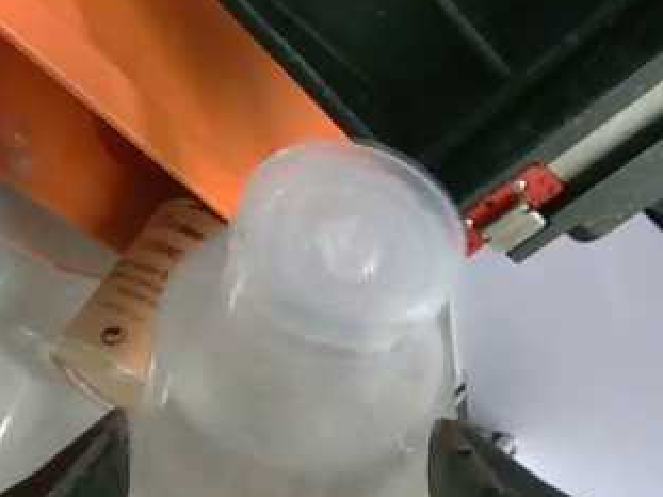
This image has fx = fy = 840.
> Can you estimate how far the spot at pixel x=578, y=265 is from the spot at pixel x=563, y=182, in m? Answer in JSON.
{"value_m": 0.492}
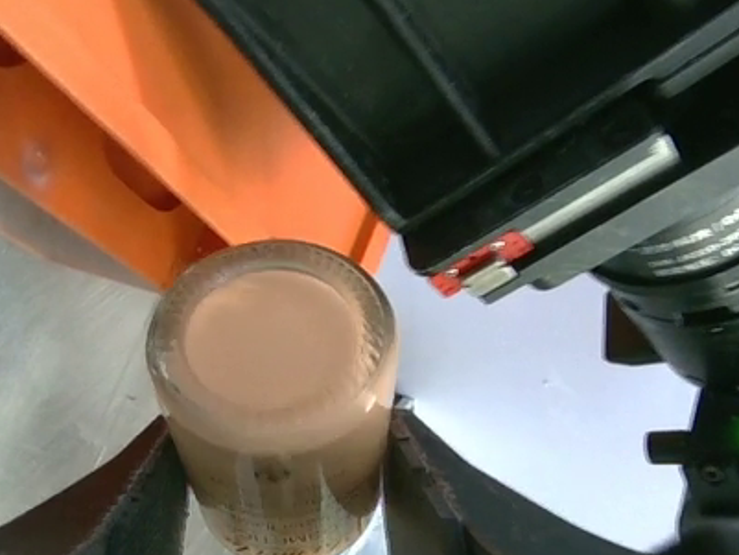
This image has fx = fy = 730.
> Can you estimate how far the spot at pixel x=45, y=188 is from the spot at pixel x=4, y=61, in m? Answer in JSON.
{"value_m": 0.035}
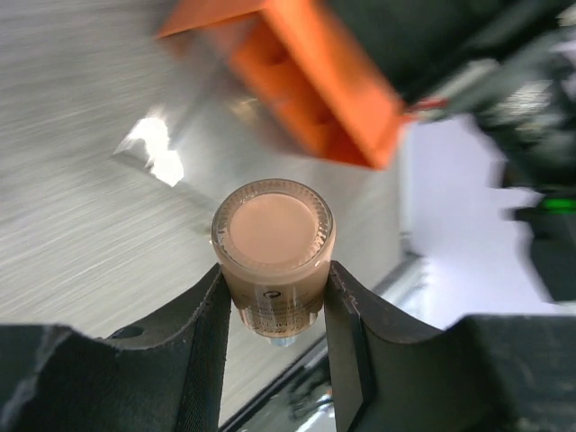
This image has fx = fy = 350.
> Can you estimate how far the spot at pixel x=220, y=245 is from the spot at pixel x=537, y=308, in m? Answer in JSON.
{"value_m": 0.719}
